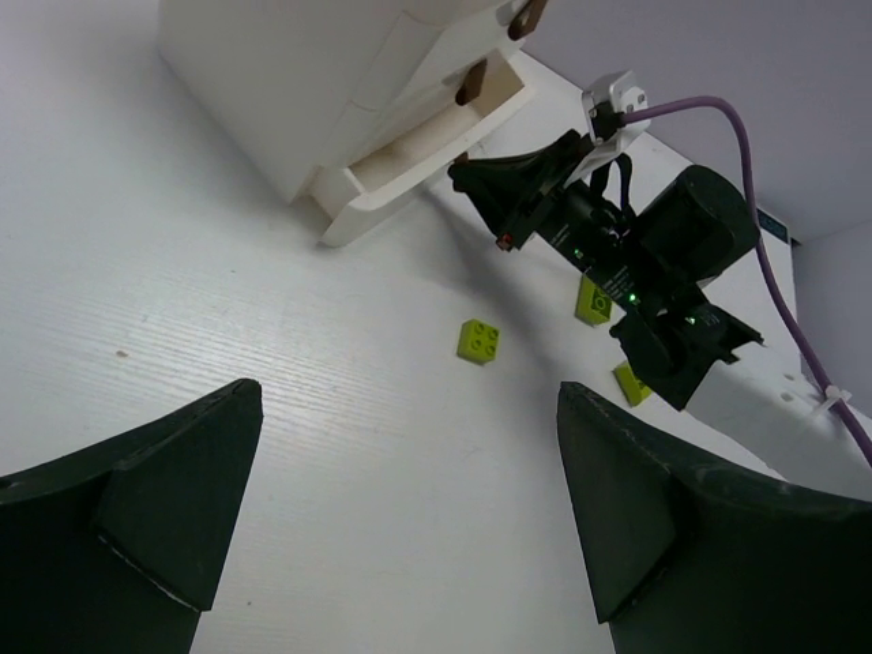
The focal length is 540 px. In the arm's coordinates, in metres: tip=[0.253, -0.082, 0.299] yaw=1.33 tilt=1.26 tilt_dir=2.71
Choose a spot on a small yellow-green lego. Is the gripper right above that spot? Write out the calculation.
Small yellow-green lego: at (480, 339)
Where the gripper would land: (218, 462)
Error right in the image ≈ 0.215 m
Error up in the image ≈ 0.120 m
Image right, in the arm's axes = (cos(yaw), sin(yaw)) = (cos(1.33), sin(1.33)) = (0.238, 0.971)
Image up, in the arm's axes = (-sin(yaw), cos(yaw)) = (-0.971, 0.238)
Move = error right * image right + error up * image up = 0.215 * (0.238, 0.971) + 0.120 * (-0.971, 0.238) = (-0.065, 0.237) m
Target = tip + move = (0.253, -0.082) + (-0.065, 0.237) = (0.188, 0.155) m
Distance to move = sqrt((-0.065)^2 + 0.237^2) = 0.246 m
Lined up (within 0.02 m)? 0.246 >= 0.02, so no
